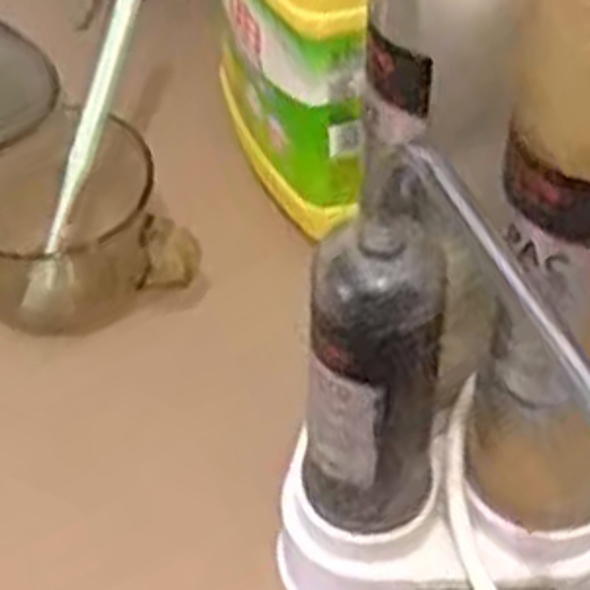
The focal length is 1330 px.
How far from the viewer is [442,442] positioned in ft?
1.778

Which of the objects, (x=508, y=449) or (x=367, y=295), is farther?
(x=508, y=449)

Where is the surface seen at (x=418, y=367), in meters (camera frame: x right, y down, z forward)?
(0.043, 0.025, 0.468)

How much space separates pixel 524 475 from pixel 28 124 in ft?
1.076

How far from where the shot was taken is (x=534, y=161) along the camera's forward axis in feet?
1.331

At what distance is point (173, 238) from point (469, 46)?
0.725 feet

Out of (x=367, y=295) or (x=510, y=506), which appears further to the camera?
(x=510, y=506)

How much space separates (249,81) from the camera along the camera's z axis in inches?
26.33

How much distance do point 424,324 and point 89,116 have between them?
27.6 centimetres

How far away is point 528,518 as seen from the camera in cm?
54.4

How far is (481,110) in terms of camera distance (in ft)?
1.543

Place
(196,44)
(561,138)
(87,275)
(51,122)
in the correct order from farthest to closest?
1. (196,44)
2. (51,122)
3. (87,275)
4. (561,138)

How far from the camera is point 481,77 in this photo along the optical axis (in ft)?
1.506

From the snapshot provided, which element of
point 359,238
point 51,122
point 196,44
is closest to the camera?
point 359,238

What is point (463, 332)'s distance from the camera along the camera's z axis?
534 millimetres

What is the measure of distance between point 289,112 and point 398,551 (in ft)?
0.755

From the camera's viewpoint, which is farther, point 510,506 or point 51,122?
point 51,122

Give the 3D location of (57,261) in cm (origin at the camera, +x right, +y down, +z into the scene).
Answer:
(-11.7, -1.6, 64.8)

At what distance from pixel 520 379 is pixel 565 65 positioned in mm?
144

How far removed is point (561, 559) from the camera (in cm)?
53.4

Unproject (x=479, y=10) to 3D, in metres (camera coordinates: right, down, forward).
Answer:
(0.061, -0.094, 0.435)

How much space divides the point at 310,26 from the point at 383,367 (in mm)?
198

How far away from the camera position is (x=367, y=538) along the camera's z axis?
53.5cm
